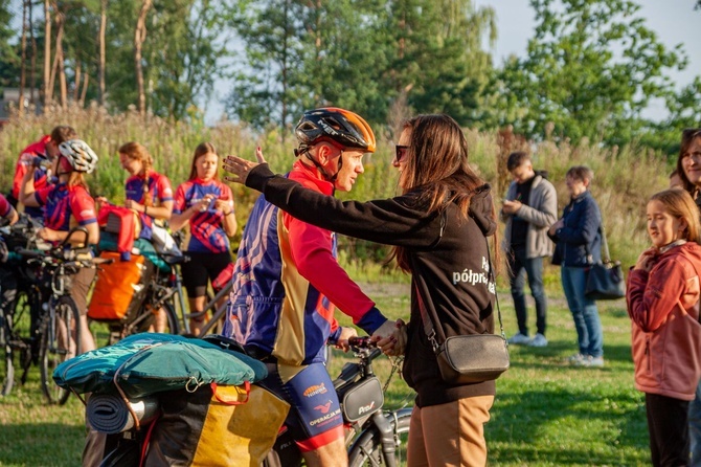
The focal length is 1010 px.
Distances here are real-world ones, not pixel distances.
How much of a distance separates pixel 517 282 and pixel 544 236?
697mm

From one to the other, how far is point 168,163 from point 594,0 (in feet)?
92.4

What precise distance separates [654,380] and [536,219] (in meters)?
6.62

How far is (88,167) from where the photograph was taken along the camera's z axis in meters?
8.41

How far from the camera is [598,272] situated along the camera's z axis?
1059cm

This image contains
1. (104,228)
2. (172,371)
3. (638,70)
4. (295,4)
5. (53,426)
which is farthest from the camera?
(295,4)

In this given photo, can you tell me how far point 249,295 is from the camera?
153 inches

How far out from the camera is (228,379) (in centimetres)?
342

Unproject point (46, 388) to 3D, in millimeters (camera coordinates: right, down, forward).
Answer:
(-2502, 1279, 8352)

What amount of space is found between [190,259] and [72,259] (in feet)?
5.76

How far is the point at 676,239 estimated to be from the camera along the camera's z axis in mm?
5270

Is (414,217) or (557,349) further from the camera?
(557,349)

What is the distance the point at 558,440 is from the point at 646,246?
49.5ft

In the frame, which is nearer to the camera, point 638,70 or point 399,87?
point 638,70

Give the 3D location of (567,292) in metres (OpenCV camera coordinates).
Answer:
(2.39, 0.65, 11.16)

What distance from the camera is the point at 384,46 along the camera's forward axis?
5488cm

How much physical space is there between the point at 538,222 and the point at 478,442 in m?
8.20

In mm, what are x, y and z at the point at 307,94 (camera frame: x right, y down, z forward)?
(-2208, -7049, 51594)

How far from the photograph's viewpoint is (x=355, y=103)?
169 feet

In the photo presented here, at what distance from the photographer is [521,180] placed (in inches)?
474

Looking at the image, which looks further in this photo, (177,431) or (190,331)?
(190,331)

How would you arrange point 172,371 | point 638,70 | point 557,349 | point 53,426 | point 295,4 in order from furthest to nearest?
point 295,4 → point 638,70 → point 557,349 → point 53,426 → point 172,371

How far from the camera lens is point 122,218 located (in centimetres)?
941
